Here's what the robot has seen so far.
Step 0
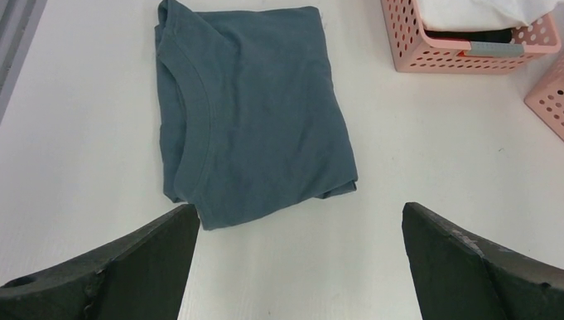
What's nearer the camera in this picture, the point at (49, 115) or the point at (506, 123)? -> point at (49, 115)
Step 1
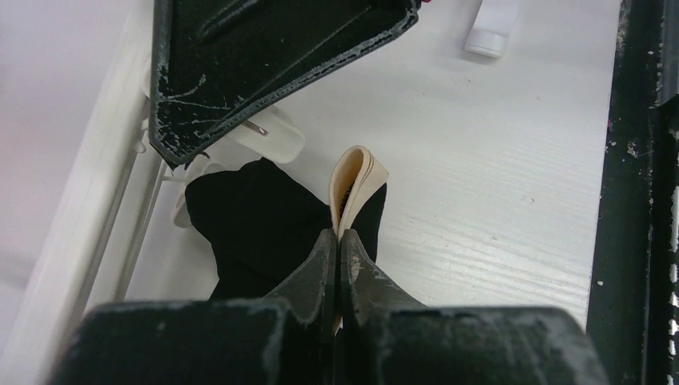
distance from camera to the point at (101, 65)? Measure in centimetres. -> 30.0
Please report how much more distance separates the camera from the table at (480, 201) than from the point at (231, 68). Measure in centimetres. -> 15.1
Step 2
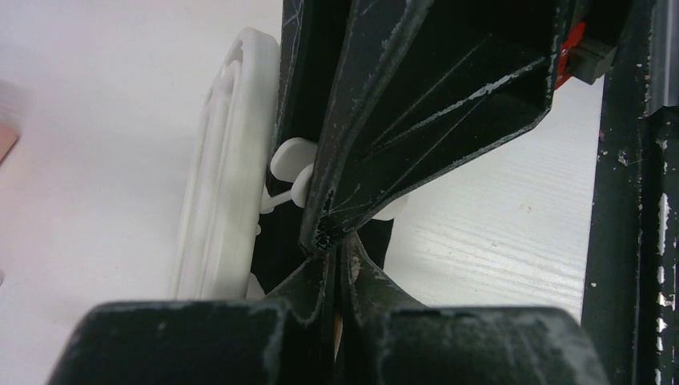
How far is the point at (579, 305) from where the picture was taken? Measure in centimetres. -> 23.8
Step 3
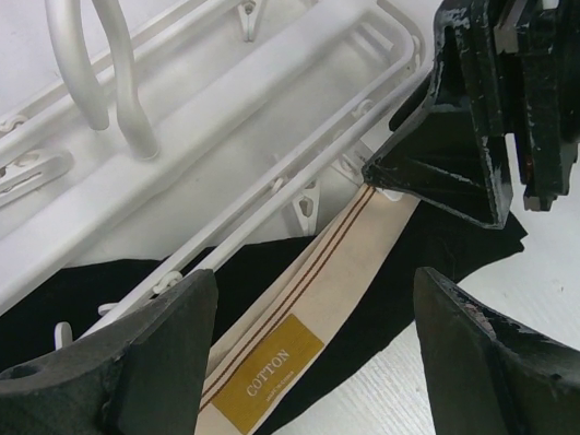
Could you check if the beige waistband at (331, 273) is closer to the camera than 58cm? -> yes
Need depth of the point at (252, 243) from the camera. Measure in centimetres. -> 26.8
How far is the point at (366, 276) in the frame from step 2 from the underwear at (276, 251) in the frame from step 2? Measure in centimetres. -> 17.0
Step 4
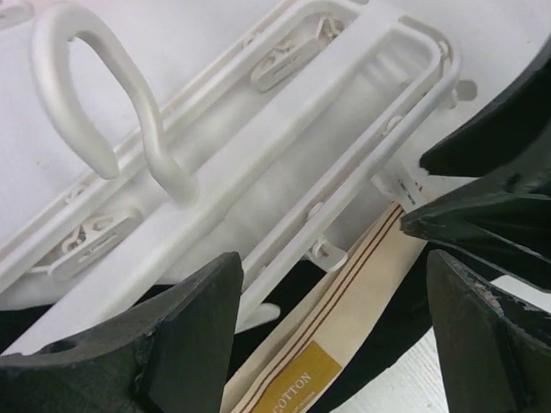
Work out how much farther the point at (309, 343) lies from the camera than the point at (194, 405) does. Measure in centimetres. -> 13.7
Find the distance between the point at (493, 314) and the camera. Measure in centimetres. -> 8.3
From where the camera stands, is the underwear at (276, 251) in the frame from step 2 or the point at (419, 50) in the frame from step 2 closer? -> point at (419, 50) in the frame from step 2
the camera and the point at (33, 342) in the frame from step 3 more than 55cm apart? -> no
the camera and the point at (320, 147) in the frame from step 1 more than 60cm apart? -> no
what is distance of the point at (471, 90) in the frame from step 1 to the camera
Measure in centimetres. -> 27.2
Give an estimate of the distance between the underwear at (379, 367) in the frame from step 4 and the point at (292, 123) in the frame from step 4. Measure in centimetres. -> 15.1
